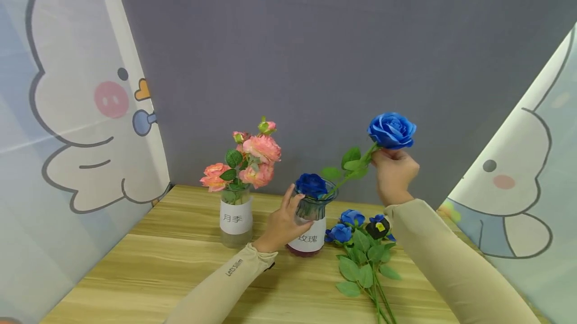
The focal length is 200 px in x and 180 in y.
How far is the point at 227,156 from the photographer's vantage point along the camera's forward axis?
0.398 metres

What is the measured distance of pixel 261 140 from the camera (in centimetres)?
37.3

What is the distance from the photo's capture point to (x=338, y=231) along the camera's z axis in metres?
0.553

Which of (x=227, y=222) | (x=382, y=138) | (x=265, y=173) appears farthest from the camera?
(x=227, y=222)

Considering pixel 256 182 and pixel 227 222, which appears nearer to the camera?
pixel 256 182

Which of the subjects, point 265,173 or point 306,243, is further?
point 306,243

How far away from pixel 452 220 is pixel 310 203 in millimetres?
607

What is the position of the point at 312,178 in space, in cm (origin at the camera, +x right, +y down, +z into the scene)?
(4.7, 3.8, 42.5)

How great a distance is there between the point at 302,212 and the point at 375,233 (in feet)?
0.557

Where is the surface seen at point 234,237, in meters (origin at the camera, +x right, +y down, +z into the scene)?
(-0.142, 0.215, 0.521)

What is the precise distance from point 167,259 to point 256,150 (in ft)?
1.229

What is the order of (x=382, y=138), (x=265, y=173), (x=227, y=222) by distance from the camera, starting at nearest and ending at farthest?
1. (x=382, y=138)
2. (x=265, y=173)
3. (x=227, y=222)

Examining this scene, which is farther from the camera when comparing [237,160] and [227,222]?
[227,222]

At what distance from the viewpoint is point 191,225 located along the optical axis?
0.565 m

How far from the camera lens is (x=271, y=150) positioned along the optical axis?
374 millimetres

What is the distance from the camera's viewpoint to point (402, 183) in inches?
12.81

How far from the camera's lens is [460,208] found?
68.4cm

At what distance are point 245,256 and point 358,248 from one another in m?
0.309

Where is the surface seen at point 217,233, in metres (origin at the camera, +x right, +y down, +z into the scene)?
(-0.199, 0.216, 0.555)

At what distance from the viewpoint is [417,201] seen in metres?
0.294

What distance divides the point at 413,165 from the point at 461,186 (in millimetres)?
502

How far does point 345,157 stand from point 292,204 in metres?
0.153

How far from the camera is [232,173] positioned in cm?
42.0
